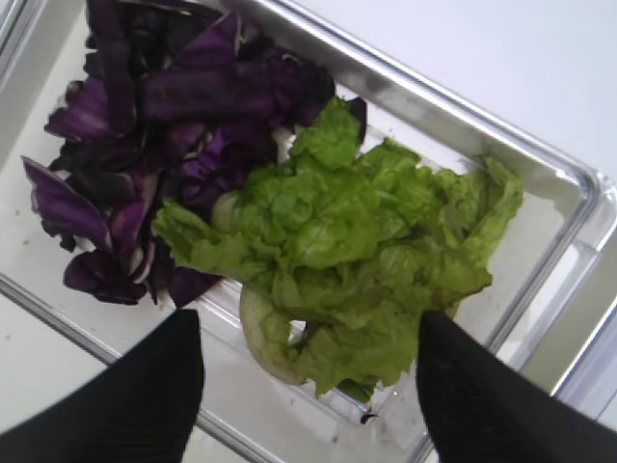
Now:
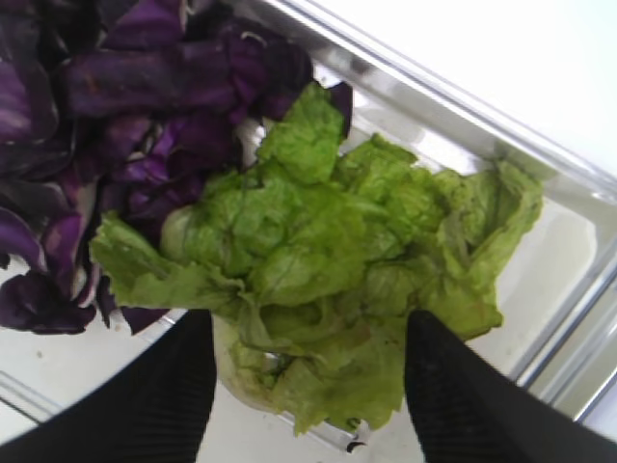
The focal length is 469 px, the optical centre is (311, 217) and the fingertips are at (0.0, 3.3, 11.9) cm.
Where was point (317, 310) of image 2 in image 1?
[338, 278]
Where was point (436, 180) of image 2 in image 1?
[436, 177]
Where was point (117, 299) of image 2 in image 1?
[176, 261]
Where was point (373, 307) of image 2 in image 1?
[385, 282]
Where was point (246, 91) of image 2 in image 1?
[284, 101]
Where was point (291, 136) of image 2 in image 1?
[318, 138]
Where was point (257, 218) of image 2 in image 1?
[292, 199]
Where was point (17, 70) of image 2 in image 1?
[104, 82]
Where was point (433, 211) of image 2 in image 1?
[434, 203]
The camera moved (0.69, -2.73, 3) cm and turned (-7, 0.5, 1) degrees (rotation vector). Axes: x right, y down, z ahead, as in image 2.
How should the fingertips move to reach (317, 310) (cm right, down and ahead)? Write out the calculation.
Same point in image 1: (338, 278)
Lens distortion: small
Without the rotation = (338, 278) rotated by (7, -0.5, -1) degrees = (334, 220)
Disparity in y = 220 - 310 = -90 px
Pixels from centre = 220 - 217 = 3 px
Depth = (focal length · move down - pixels from centre · move ahead) / disparity = (469 · (-2.73) - 3 · 3) / (-90) = (-1280.37 - 9) / (-90) = -1289.37 / (-90) = 14.3 cm
Right of the camera = (x - centre x) · depth / focal length = (317 - 311) · 14.3 / 469 = 0.2 cm
Down from the camera = (y - centre y) · depth / focal length = (310 - 217) · 14.3 / 469 = 2.8 cm
Offset = (right, down, depth) - fingertips = (0.2, 2.8, 14.3) - (0.0, 3.3, 11.9) = (0.2, -0.5, 2.4) cm
Between the fingers? no
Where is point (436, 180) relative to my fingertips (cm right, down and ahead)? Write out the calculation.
Same point in image 1: (436, 177)
Lens distortion: small
Without the rotation = (436, 177) rotated by (7, -0.5, -1) degrees = (433, 116)
Disparity in y = 116 - 180 = -64 px
Pixels from centre = 116 - 217 = -101 px
Depth = (focal length · move down - pixels from centre · move ahead) / disparity = (469 · (-2.73) - (-101) · 3) / (-64) = (-1280.37 - (-303)) / (-64) = -977.37 / (-64) = 15.3 cm
Right of the camera = (x - centre x) · depth / focal length = (436 - 311) · 15.3 / 469 = 4.1 cm
Down from the camera = (y - centre y) · depth / focal length = (180 - 217) · 15.3 / 469 = -1.2 cm
Offset = (right, down, depth) - fingertips = (4.1, -1.2, 15.3) - (0.0, 3.3, 11.9) = (4.1, -4.5, 3.4) cm
Between the fingers? no
